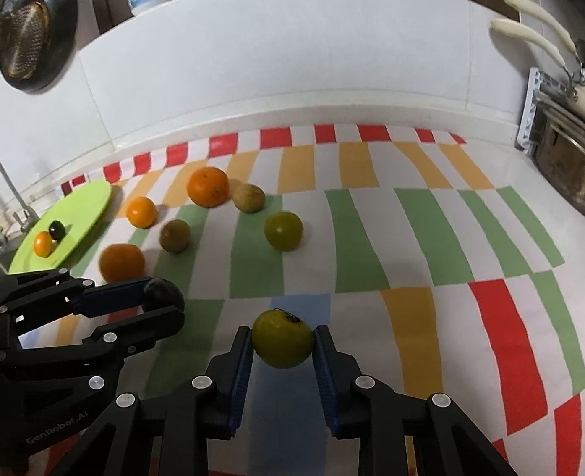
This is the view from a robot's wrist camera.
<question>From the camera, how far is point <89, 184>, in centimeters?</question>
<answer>Roughly 32.1cm</answer>
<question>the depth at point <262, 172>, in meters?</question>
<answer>Roughly 0.283m</answer>
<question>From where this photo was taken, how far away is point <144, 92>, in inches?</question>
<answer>Roughly 11.7in</answer>
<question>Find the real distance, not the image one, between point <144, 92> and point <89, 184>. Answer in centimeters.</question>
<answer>Roughly 17.2cm</answer>
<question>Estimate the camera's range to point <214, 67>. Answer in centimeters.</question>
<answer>Roughly 28.7cm</answer>
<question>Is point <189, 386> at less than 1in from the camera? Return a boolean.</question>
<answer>False</answer>
